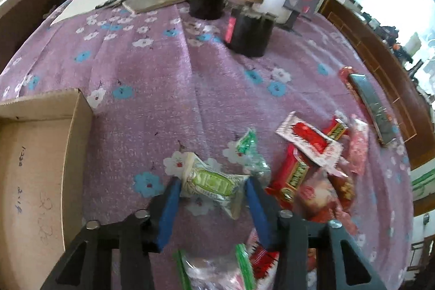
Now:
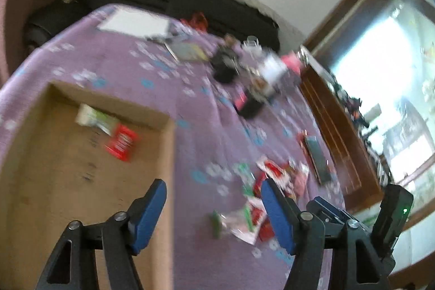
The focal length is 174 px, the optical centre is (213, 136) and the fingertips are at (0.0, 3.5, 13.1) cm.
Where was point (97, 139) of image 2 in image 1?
[23, 155]
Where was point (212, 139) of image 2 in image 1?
[178, 106]
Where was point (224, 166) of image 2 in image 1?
[204, 152]
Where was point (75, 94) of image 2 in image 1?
[1, 110]
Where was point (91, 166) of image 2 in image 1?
[19, 190]
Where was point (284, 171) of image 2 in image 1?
[331, 137]
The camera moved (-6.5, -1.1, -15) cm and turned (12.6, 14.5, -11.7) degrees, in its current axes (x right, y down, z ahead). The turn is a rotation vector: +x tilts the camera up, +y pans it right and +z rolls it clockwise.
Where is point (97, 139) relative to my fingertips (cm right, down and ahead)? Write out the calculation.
In image 1: (23, 155)
Lens distortion: too large to triangulate
Estimated depth ≈ 18.9 cm
Right of the camera ≈ -14.9 cm
Down from the camera ≈ 0.4 cm
Offset = (right, down, depth) - fingertips = (-14.9, 0.4, 18.9) - (0.0, 3.5, 13.1) = (-14.9, -3.1, 5.8) cm
If I closed now, would that point be between the fingertips? no
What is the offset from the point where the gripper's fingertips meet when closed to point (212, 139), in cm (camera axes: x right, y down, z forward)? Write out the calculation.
In image 1: (178, 106)
Lens distortion: small
With the camera's turn undone = (178, 106) rotated by (-12.6, -14.5, 11.7) degrees = (133, 132)
Parallax in x = 133 - 212 = -79 px
Pixels from centre = 133 - 213 = -80 px
Depth = (focal length × move right - pixels from centre × move ahead) / parallax = (174 × (-6.5) - (-80) × (-15)) / (-79) = (-1131 - 1200) / (-79) = -2331 / (-79) = 29.5 cm
Right of the camera ≈ -0.1 cm
Down from the camera ≈ 0.7 cm
Offset = (right, down, depth) - fingertips = (-0.1, 0.7, 29.5) - (0.0, 3.5, 13.1) = (-0.1, -2.8, 16.4) cm
If I closed now, would that point be between the fingertips? no
